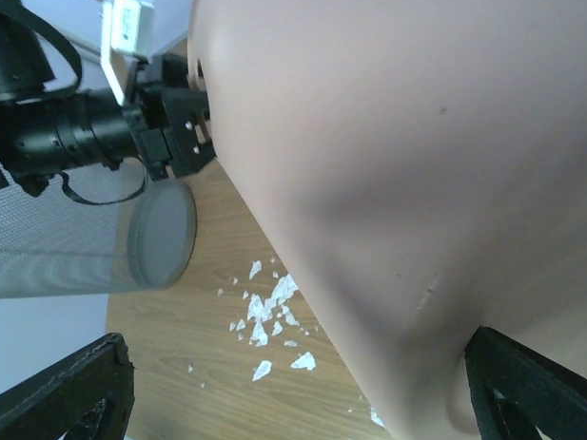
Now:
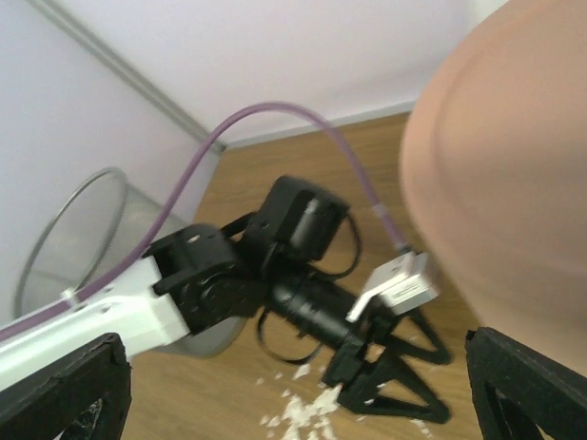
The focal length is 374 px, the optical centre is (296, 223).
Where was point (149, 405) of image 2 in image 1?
[133, 346]
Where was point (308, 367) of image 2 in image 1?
[260, 263]
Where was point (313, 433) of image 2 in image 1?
[277, 324]
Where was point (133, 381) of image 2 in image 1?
[114, 330]
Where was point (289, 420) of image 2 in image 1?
[254, 318]
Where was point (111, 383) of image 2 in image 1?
on the gripper
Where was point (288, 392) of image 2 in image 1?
[247, 292]
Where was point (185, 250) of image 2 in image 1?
moved
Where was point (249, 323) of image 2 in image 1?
[198, 240]
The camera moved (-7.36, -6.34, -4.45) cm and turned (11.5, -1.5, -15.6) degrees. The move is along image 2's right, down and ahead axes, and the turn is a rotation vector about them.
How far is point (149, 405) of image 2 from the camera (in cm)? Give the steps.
In image 1: (133, 346)
Lens distortion: small
Without the rotation = (133, 346) rotated by (-11.5, 1.5, 15.6) degrees = (93, 380)
Parallax in x = 93 - 149 = -56 px
Pixels from centre = 93 - 296 = -203 px
Depth = (focal length * move right - pixels from centre * move ahead) / parallax = (374 * (-7.36) - (-203) * (-4.45)) / (-56) = (-2752.64 - 903.35) / (-56) = -3655.99 / (-56) = 65.3 cm
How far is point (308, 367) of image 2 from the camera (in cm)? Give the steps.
In image 1: (260, 263)
Lens distortion: small
Without the rotation = (260, 263) rotated by (-11.5, 1.5, 15.6) degrees = (248, 330)
Parallax in x = 248 - 308 = -60 px
Pixels from centre = 248 - 296 = -48 px
Depth = (focal length * move right - pixels from centre * move ahead) / parallax = (374 * (-7.36) - (-48) * (-4.45)) / (-60) = (-2752.64 - 213.6) / (-60) = -2966.24 / (-60) = 49.4 cm
